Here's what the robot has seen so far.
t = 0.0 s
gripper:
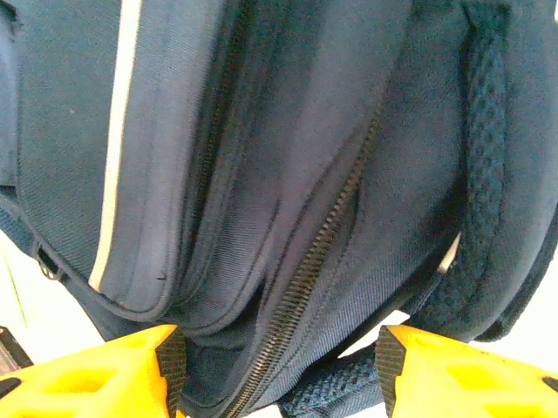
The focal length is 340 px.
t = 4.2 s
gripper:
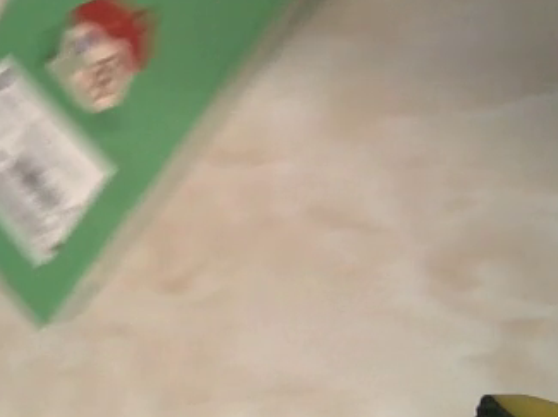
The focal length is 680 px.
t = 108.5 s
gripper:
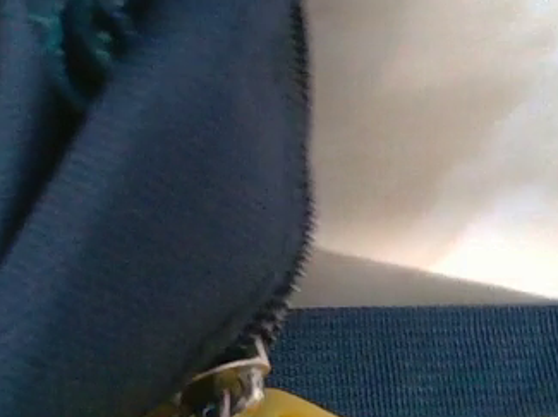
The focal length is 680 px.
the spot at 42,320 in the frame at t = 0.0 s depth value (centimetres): 37.0
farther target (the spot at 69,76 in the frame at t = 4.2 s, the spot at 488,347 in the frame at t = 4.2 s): spot at 69,76 in the frame at t = 4.2 s
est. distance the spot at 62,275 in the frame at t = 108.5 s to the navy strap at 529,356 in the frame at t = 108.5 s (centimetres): 11.6
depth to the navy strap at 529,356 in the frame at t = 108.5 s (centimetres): 15.2
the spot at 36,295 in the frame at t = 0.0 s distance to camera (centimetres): 36.6
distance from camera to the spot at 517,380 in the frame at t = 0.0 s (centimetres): 6.2
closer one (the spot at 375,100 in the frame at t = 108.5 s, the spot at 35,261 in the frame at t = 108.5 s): spot at 35,261 in the frame at t = 108.5 s
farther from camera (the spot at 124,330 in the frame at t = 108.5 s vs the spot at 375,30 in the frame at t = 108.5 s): spot at 375,30 in the frame at t = 108.5 s
